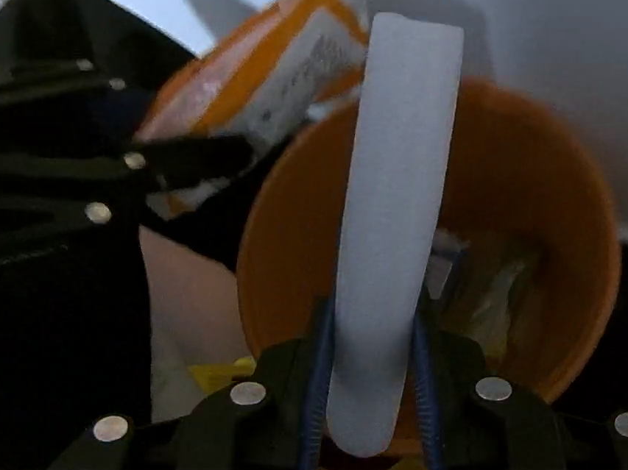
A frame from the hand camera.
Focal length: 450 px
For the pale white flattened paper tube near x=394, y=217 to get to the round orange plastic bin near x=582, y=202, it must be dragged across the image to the right.
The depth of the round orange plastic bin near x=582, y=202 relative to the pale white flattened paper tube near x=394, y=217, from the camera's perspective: farther.
